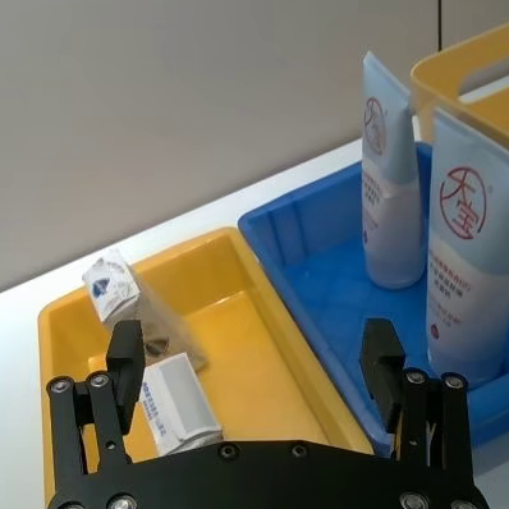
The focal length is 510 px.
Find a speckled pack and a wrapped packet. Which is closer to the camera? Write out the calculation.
Speckled pack: at (178, 407), depth ≈ 27.2 cm
Wrapped packet: at (114, 287), depth ≈ 36.2 cm
Compare the depths: 27.2 < 36.2
Answer: speckled pack
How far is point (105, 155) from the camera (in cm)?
52.2
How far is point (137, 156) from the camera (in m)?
0.54
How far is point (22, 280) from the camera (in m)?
0.56
